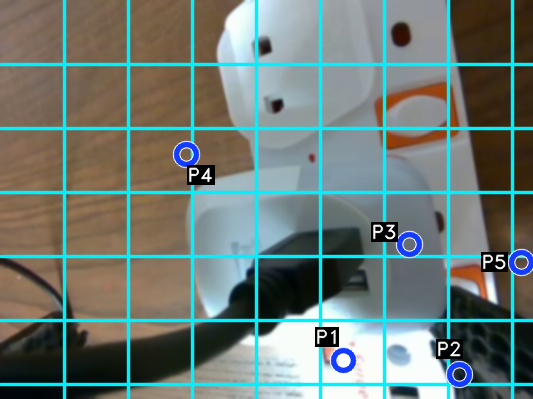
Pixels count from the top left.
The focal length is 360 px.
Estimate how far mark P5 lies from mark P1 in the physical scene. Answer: 2.6 inches
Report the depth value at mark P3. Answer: 3.3 inches
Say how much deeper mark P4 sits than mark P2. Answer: 3.0 inches
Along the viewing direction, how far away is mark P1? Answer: 4.9 inches
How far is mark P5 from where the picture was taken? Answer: 4.8 inches
